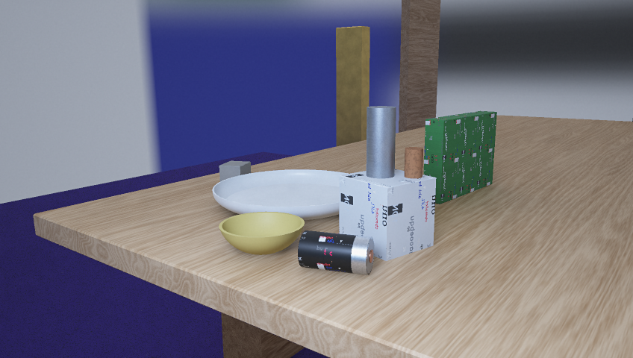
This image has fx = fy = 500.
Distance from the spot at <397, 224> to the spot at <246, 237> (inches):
5.5
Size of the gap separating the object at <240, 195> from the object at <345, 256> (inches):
3.8
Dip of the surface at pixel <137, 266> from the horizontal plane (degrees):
90
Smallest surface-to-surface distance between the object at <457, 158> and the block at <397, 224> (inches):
5.1
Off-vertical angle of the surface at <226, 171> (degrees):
0
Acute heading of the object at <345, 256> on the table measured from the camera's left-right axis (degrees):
19
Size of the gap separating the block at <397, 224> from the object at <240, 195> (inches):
1.9
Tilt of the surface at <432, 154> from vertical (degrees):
0
